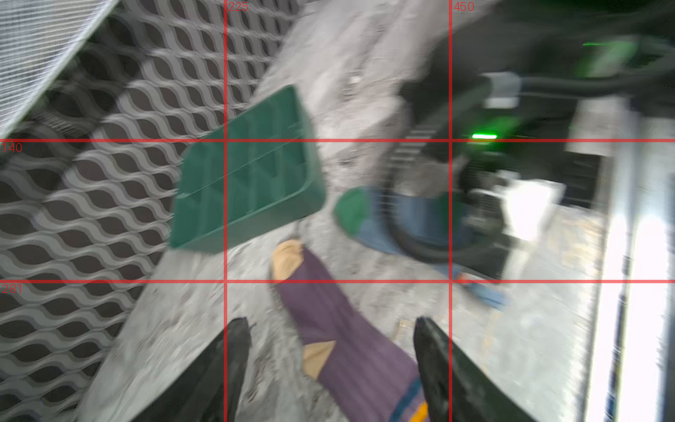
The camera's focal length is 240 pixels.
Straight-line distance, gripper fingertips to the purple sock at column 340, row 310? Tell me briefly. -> Around 24.9cm to the purple sock at column 340, row 310.
